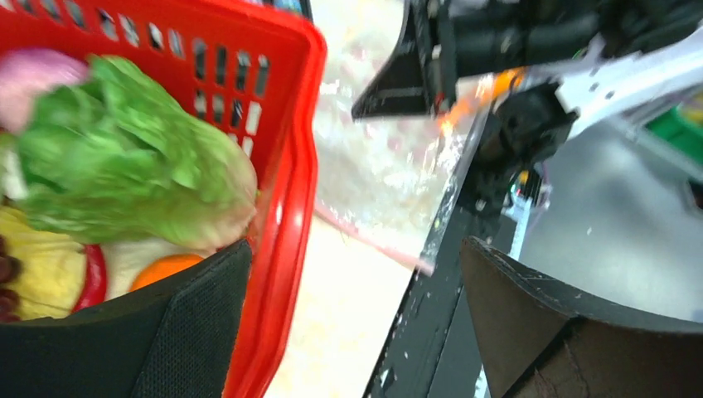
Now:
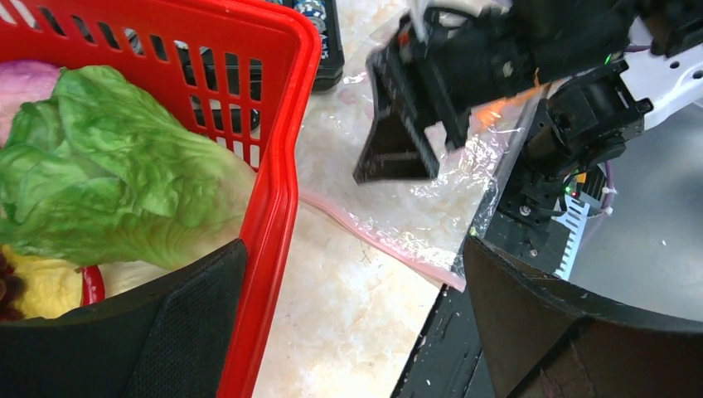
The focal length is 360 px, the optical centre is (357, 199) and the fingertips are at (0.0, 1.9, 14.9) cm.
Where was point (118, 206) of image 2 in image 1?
[149, 178]
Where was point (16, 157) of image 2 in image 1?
[54, 133]
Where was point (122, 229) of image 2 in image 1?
[149, 200]
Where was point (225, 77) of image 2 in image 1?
[234, 75]
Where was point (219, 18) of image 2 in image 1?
[240, 24]
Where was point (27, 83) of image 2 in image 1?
[47, 71]
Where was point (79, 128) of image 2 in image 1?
[119, 107]
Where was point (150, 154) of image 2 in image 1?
[176, 135]
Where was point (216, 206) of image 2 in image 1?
[225, 187]
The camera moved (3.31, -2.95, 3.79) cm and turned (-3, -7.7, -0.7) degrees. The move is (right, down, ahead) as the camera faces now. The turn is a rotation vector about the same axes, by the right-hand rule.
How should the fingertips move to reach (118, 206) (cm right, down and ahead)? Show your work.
In image 1: (149, 178)
Lens distortion: small
Corrected for the turn = (149, 178) rotated by (3, 7.7, 0.7) degrees = (209, 159)
Disparity in x = 209 - 118 = 91 px
Pixels from centre = 209 - 357 = -148 px
Depth = (focal length × move right - pixels from centre × move ahead) / disparity = (360 × 3.31 - (-148) × 3.79) / 91 = (1191.6 - (-560.92)) / 91 = 1752.52 / 91 = 19.3 cm
Right of the camera ≈ -13.0 cm
Down from the camera ≈ 0.4 cm
Offset = (right, down, depth) - fingertips = (-13.0, 0.4, 19.3) - (0.0, 1.9, 14.9) = (-13.0, -1.5, 4.4) cm
If I closed now, would that point be between the fingertips? no
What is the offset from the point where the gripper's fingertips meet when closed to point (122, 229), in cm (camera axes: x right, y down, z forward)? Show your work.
In image 1: (149, 200)
Lens distortion: small
Corrected for the turn = (149, 200) rotated by (3, 7.7, 0.7) degrees = (209, 180)
Disparity in x = 209 - 122 = 87 px
Pixels from centre = 209 - 357 = -148 px
Depth = (focal length × move right - pixels from centre × move ahead) / disparity = (360 × 3.31 - (-148) × 3.79) / 87 = (1191.6 - (-560.92)) / 87 = 1752.52 / 87 = 20.1 cm
Right of the camera ≈ -13.3 cm
Down from the camera ≈ 1.7 cm
Offset = (right, down, depth) - fingertips = (-13.3, 1.7, 20.1) - (0.0, 1.9, 14.9) = (-13.3, -0.2, 5.2) cm
If I closed now, would that point be between the fingertips? no
